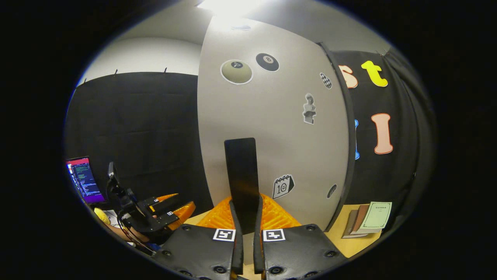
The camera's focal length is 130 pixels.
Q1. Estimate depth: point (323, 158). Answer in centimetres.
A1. 21.2 centimetres

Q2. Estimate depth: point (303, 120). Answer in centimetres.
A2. 18.8 centimetres

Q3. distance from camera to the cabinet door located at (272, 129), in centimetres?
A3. 16.7 centimetres

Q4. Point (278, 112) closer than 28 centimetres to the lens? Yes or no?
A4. yes

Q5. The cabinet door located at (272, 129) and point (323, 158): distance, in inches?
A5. 5.3 inches

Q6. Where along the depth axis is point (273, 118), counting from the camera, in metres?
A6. 0.167 metres

